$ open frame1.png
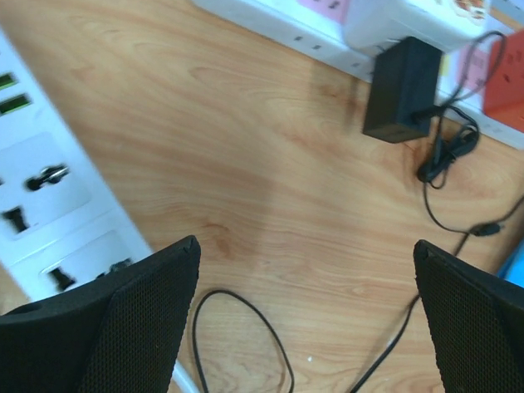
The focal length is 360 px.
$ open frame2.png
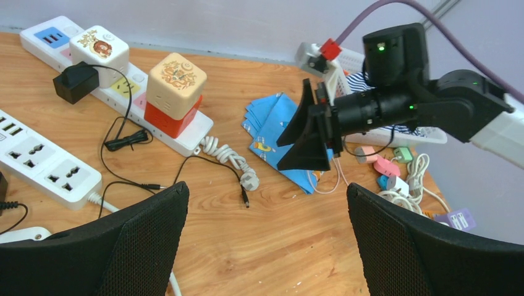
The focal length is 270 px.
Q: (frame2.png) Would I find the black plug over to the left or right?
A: left
